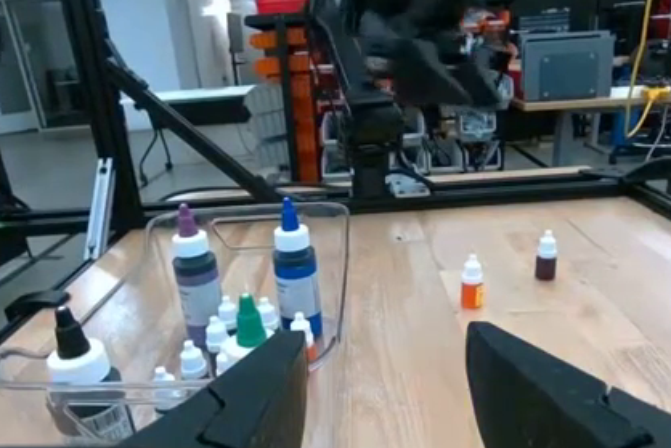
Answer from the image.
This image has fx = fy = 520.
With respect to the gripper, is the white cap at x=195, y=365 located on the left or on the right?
left
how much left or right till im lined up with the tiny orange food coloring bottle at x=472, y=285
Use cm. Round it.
right by 11
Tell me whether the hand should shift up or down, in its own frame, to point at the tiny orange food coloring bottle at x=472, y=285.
down
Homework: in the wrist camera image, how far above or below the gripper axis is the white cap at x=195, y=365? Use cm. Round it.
down by 13
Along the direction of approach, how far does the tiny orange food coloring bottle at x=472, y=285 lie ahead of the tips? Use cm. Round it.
33
